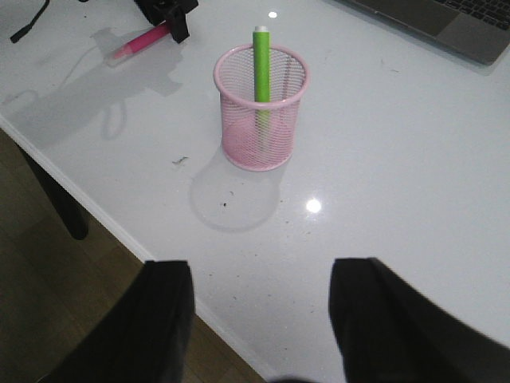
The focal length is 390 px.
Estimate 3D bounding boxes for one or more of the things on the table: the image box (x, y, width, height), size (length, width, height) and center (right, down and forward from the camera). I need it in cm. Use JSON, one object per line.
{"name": "pink mesh cup", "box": [214, 44, 95, 127], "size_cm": [8.5, 8.3, 9.9], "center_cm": [0.5, -8.0, 39.9]}

